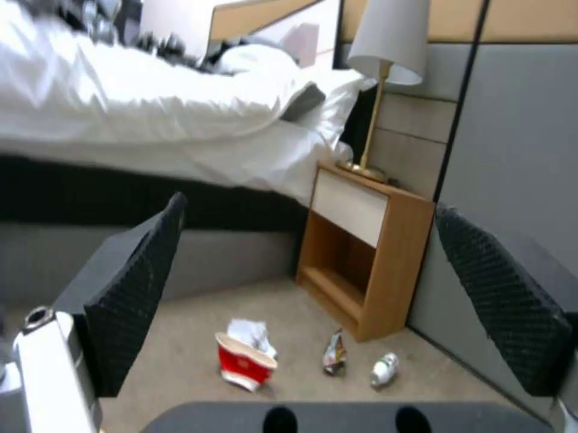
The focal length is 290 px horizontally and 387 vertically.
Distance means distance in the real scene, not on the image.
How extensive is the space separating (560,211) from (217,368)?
1.099 metres

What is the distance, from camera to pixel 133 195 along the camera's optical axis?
32.29 inches

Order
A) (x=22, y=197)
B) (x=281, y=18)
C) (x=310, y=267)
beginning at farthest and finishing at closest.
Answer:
(x=281, y=18) > (x=310, y=267) > (x=22, y=197)

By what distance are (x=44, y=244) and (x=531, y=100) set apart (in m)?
1.488

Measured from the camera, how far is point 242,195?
1.055m

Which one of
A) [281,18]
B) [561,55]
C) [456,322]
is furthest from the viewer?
[281,18]

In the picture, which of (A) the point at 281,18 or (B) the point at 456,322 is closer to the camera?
(B) the point at 456,322

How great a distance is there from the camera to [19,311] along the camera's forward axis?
72.2cm

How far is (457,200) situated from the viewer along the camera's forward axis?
113.6 cm

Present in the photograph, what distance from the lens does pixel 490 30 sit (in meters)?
1.072

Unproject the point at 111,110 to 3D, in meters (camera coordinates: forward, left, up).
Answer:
(0.681, 0.414, 0.186)

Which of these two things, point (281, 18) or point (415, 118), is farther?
point (281, 18)

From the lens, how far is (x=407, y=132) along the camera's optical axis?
1.261 meters

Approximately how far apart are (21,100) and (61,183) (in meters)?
0.170

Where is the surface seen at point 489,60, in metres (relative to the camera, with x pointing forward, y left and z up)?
(1.070, -0.730, 0.431)

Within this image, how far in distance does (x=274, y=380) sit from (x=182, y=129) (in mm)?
564

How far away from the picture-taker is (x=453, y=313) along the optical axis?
3.751 ft

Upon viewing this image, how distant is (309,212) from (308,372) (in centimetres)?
56.1

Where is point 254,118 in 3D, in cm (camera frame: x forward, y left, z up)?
(94.8, 11.4, 23.6)

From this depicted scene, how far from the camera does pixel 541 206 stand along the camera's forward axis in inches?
37.64

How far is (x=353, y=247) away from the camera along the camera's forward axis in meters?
1.404

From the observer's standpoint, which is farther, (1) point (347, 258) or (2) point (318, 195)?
(1) point (347, 258)

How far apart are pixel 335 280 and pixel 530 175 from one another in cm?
75.7
